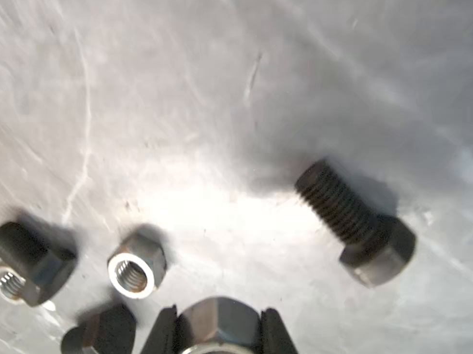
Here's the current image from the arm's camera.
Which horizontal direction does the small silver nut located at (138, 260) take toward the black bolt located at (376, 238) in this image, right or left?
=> right
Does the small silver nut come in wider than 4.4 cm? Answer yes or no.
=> no
